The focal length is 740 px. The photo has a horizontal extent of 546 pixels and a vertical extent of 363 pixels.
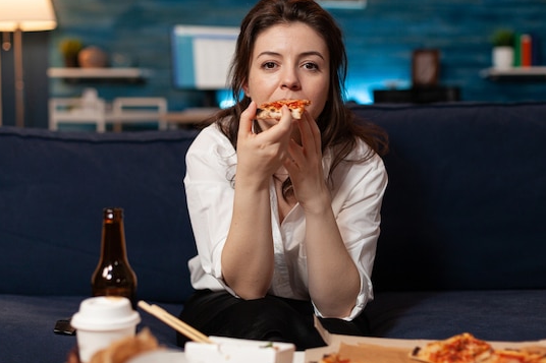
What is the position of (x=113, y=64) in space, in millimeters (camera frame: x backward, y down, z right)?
(-5974, -949, -1291)

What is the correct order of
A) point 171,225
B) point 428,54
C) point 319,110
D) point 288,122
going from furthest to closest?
point 428,54
point 171,225
point 319,110
point 288,122

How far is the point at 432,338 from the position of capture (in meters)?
1.61

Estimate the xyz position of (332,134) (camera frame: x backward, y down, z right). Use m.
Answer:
(-1.80, -0.11, 0.15)

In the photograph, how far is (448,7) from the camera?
595 cm

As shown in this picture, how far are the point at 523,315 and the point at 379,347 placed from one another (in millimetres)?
770

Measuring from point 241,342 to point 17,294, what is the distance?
1233 mm

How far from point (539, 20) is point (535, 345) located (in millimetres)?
5404

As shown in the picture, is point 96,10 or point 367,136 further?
point 96,10

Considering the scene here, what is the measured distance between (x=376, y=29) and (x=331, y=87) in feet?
14.3

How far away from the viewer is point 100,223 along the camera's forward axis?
2027mm

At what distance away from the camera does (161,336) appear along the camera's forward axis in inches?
66.3

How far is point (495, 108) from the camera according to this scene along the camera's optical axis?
6.95 feet

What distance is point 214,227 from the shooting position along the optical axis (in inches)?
64.4

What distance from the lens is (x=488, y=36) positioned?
596cm

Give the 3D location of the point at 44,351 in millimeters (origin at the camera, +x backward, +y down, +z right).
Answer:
(-1498, 344, -462)

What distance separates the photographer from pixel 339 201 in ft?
5.77

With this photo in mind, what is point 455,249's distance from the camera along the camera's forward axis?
204 centimetres

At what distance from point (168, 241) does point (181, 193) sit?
14 cm

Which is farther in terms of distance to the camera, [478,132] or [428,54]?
[428,54]

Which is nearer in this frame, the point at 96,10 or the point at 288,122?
the point at 288,122

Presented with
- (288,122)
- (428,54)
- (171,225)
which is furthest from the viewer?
(428,54)

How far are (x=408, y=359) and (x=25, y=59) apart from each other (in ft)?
18.0
